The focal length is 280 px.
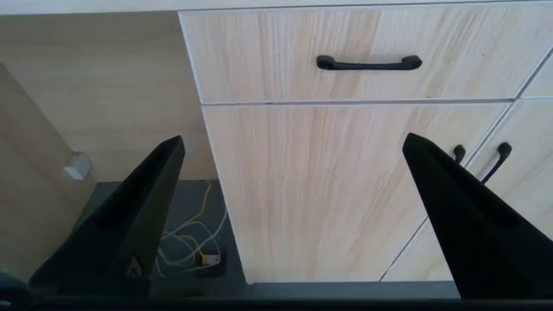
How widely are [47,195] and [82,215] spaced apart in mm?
210

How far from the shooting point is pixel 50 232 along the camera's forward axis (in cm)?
112.3

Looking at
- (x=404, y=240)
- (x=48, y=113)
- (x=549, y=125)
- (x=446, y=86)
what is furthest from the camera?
(x=48, y=113)

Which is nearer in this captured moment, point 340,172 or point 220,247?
point 340,172

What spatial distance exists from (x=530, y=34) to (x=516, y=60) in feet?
0.121

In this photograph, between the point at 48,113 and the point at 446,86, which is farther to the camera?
the point at 48,113

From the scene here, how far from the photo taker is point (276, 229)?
2.396ft

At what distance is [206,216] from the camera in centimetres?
124.8

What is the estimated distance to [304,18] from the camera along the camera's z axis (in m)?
0.285

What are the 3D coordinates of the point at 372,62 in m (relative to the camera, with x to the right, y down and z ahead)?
(0.118, -0.113, 0.336)

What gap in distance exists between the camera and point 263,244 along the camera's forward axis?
2.622ft

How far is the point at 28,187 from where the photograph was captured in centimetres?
102.8

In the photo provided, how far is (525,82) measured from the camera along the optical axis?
15.00 inches

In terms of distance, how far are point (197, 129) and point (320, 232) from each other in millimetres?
708

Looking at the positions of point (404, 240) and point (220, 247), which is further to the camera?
point (220, 247)

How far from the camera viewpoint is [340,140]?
45.1 cm

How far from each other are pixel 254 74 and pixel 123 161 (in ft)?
4.034

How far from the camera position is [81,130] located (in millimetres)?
1178

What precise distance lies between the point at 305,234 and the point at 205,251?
1.875 feet

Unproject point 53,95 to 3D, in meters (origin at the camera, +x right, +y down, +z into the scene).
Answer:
(-0.815, -0.227, 1.036)

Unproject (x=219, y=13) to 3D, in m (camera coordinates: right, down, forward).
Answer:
(-0.053, -0.141, 0.276)

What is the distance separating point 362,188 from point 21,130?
1.165 m

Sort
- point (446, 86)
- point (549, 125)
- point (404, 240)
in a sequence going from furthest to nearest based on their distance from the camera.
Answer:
1. point (404, 240)
2. point (549, 125)
3. point (446, 86)
